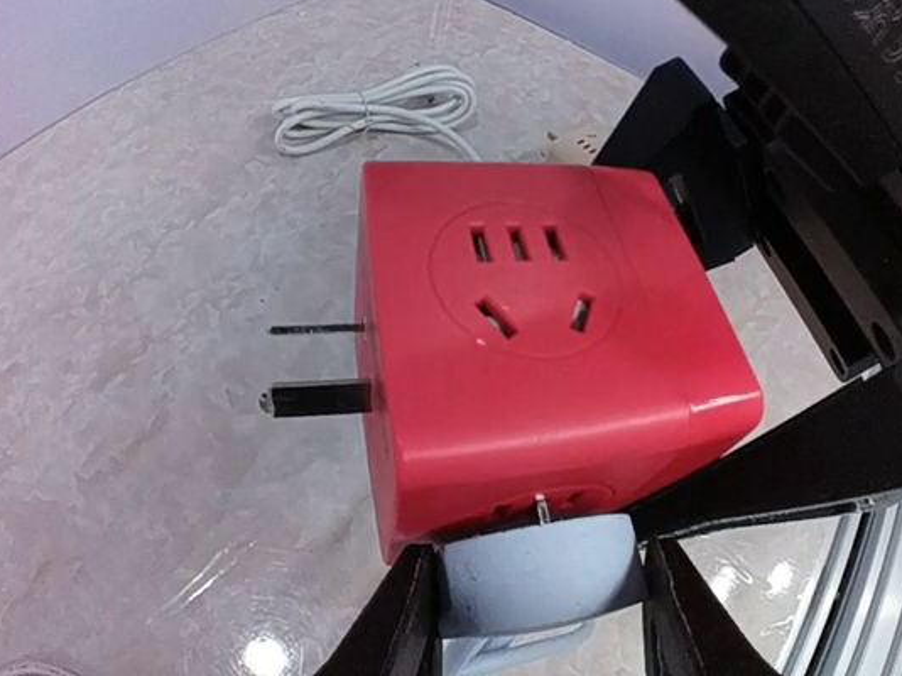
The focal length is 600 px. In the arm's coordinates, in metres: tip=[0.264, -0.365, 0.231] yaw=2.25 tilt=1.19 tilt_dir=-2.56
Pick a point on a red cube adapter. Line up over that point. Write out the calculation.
Red cube adapter: at (549, 350)
Going straight down, the gripper lands at: (538, 567)
Offset right in the image ~ -0.006 m
Offset up in the image ~ 0.023 m
Image right, in the arm's axes = (cos(yaw), sin(yaw)) = (cos(2.25), sin(2.25)) = (-0.628, 0.778)
Image up, in the arm's axes = (-sin(yaw), cos(yaw)) = (-0.778, -0.628)
Move = offset right * image right + offset up * image up = -0.006 * (-0.628, 0.778) + 0.023 * (-0.778, -0.628) = (-0.014, -0.019) m
New position = tip + move = (0.264, -0.365) + (-0.014, -0.019) = (0.250, -0.384) m
Distance to move = sqrt((-0.014)**2 + (-0.019)**2) = 0.024 m
Lined up to begin with (within 0.02 m)? 0.024 >= 0.02, so no
